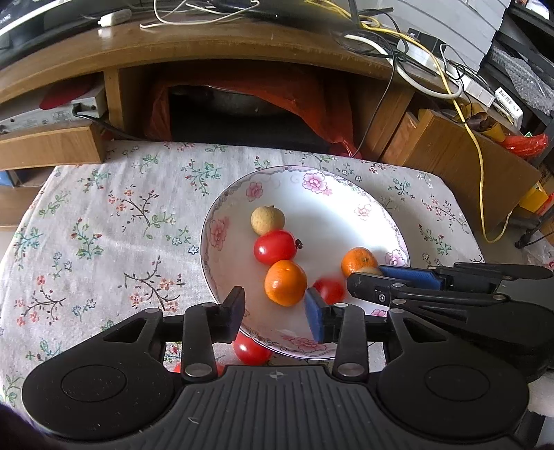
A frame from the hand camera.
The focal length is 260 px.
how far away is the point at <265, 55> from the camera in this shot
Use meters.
~0.223 meters
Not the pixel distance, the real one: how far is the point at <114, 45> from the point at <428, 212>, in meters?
~0.433 meters
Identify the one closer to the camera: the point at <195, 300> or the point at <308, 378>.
the point at <308, 378>
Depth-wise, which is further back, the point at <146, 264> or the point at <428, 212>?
the point at <428, 212>
